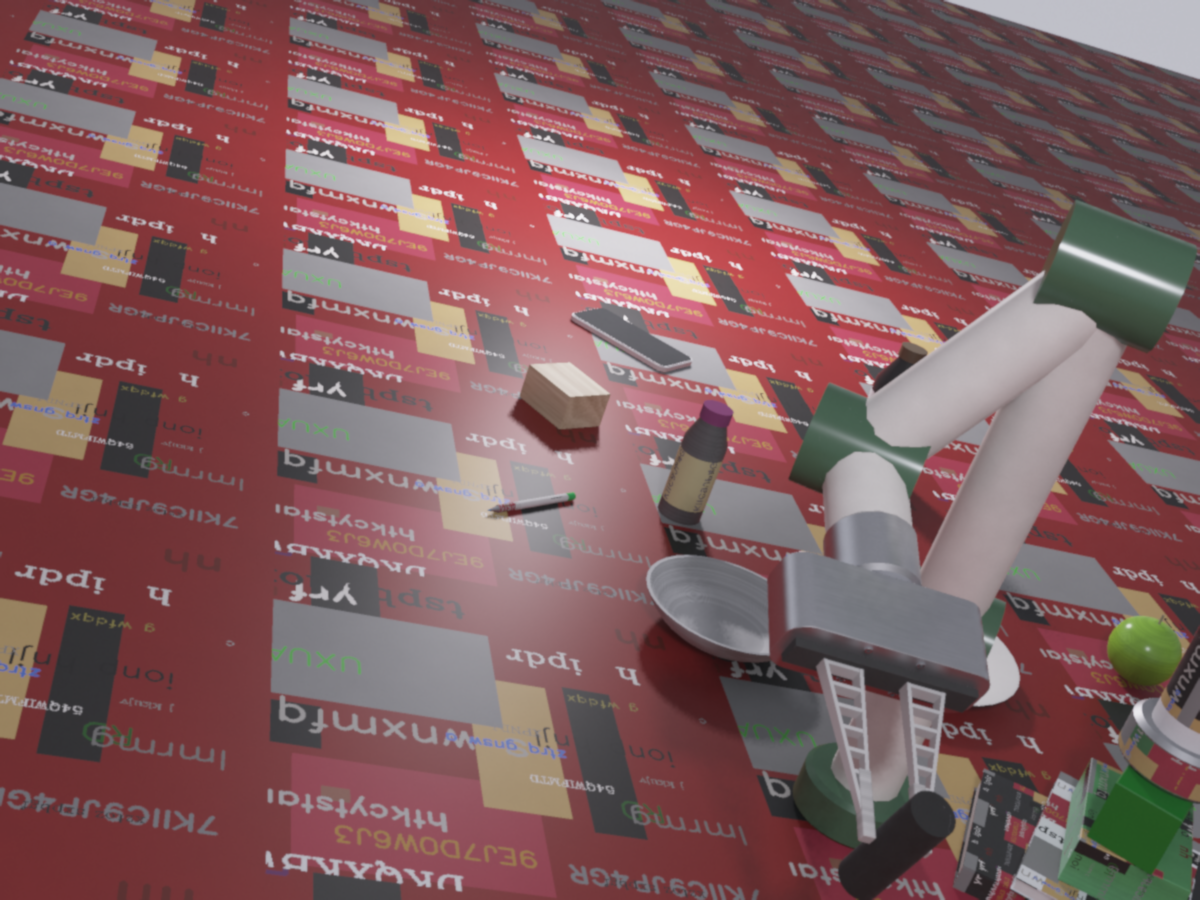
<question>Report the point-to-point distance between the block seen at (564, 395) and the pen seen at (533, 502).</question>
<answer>About 20 cm.</answer>
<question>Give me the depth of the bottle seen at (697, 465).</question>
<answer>About 156 cm.</answer>
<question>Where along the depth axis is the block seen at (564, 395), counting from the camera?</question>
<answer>About 168 cm.</answer>
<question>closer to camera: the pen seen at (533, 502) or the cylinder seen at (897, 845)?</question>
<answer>The cylinder.</answer>
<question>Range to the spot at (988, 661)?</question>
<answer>About 150 cm.</answer>
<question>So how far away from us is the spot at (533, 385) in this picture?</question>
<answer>About 171 cm.</answer>
